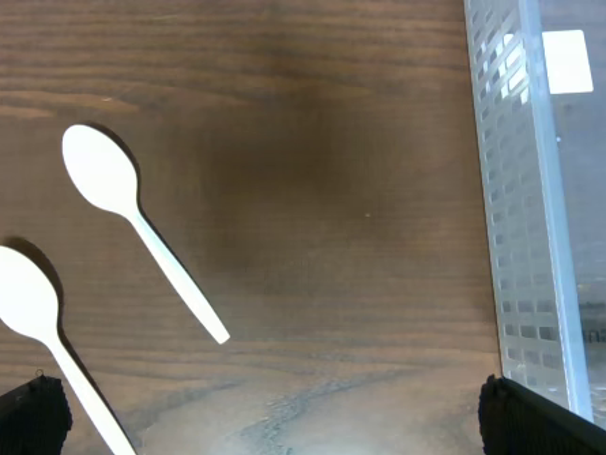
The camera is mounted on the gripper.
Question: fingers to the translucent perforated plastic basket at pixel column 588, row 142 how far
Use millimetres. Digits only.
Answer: 304

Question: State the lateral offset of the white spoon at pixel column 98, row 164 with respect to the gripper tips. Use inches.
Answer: 4.4 left

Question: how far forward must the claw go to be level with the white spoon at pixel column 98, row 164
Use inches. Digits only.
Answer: 8.5

